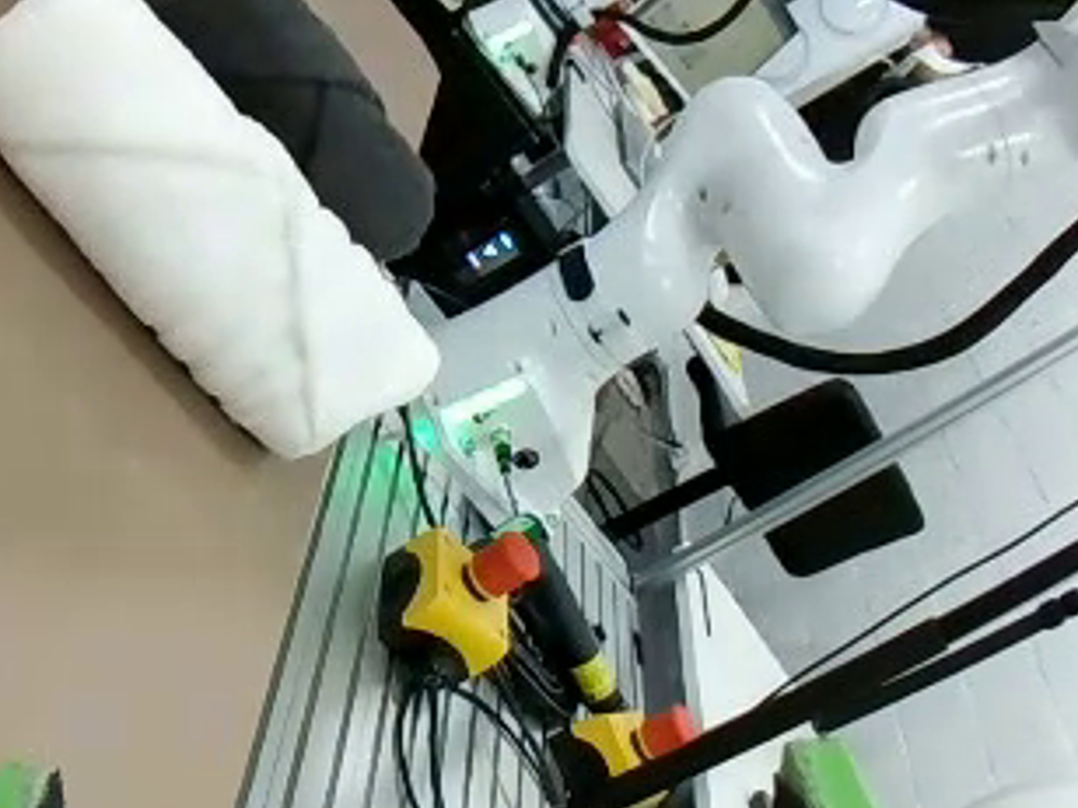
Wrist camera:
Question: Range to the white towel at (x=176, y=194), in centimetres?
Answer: 45.6

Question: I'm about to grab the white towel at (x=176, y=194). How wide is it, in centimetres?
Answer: 8.3

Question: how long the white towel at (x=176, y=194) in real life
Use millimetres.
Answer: 208

